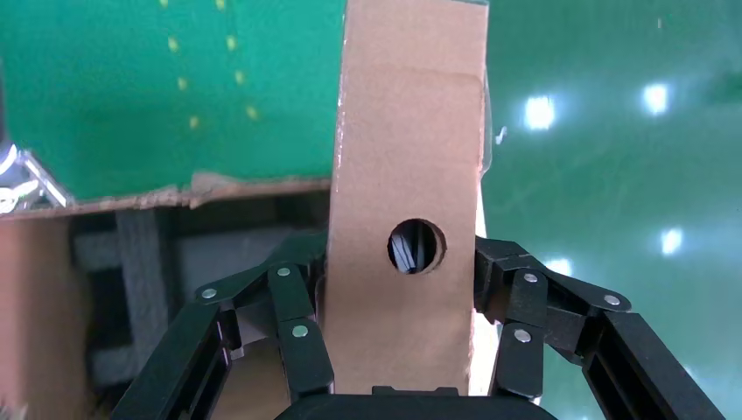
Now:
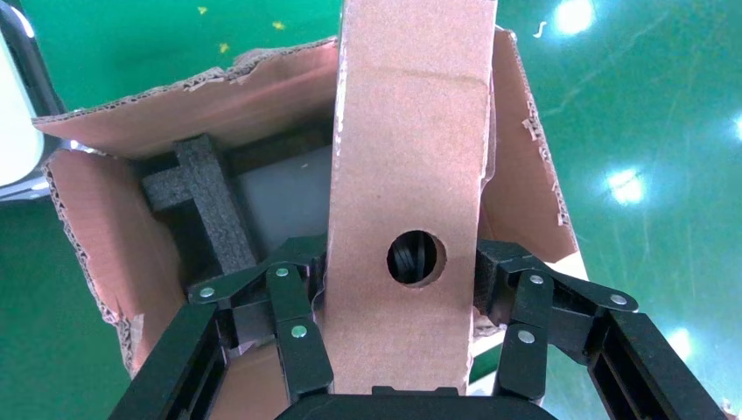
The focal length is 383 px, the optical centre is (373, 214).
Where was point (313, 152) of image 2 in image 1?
[258, 230]
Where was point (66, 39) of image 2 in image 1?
[34, 79]
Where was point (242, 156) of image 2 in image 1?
[187, 220]
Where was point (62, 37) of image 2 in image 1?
[30, 75]
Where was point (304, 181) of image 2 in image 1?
[242, 256]
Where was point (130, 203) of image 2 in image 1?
[53, 267]
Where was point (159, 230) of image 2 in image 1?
[77, 291]
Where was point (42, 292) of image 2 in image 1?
out of view
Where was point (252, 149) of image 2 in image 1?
[198, 215]
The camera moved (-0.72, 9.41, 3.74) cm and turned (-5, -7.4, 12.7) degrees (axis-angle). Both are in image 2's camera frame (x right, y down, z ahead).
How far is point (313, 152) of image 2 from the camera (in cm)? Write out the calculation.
Match in image 1: (258, 230)
Lens distortion: small
Without the rotation = (258, 230) rotated by (5, 7.4, -12.7) degrees = (312, 216)
Disparity in y = 216 - 152 = 64 px
Pixels from centre = 216 - 214 = 2 px
Depth = (focal length * move down - pixels from centre * move ahead) / disparity = (383 * 9.41 - 2 * 3.74) / 64 = (3604.03 - 7.48) / 64 = 3596.55 / 64 = 56.2 cm
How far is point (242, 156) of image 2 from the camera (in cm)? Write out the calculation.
Match in image 1: (187, 220)
Lens distortion: small
Without the rotation = (187, 220) rotated by (5, 7.4, -12.7) degrees = (247, 221)
Disparity in y = 221 - 156 = 65 px
Pixels from centre = 221 - 214 = 7 px
Depth = (focal length * move down - pixels from centre * move ahead) / disparity = (383 * 9.41 - 7 * 3.74) / 65 = (3604.03 - 26.18) / 65 = 3577.85 / 65 = 55.0 cm
